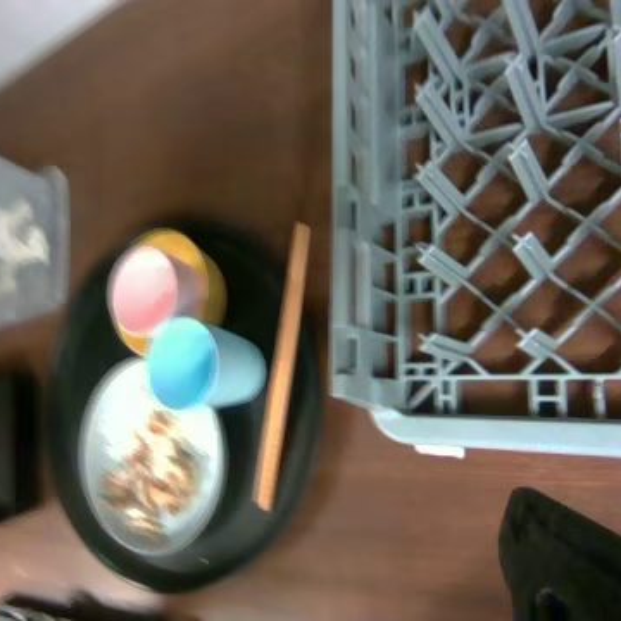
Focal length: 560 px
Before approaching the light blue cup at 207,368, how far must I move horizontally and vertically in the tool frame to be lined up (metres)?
0.023 metres left, 0.175 metres down.
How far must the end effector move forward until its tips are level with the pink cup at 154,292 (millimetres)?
407 millimetres.
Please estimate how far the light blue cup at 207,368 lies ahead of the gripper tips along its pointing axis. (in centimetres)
34.4 centimetres.
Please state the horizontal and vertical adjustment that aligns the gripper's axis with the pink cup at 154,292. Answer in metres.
0.074 metres left, 0.131 metres down.
